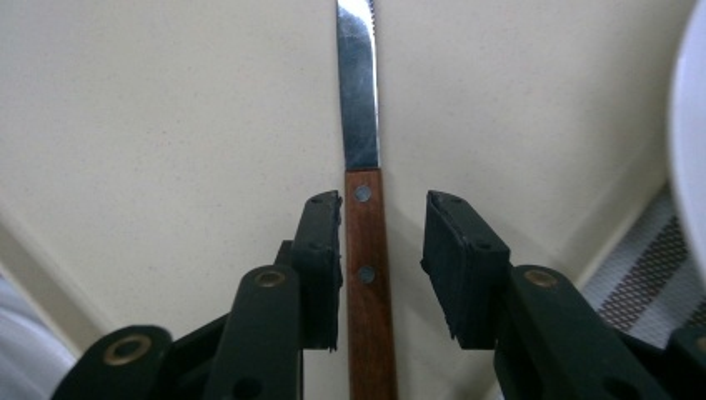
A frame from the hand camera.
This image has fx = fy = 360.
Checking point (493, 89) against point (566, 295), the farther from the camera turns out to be point (493, 89).
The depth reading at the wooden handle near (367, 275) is 11.6 cm.
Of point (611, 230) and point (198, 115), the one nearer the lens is point (611, 230).
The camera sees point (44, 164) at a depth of 15.9 cm.
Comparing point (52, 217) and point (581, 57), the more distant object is point (52, 217).
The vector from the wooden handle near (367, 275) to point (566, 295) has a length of 6.3 cm.
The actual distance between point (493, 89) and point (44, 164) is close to 19.3 cm.
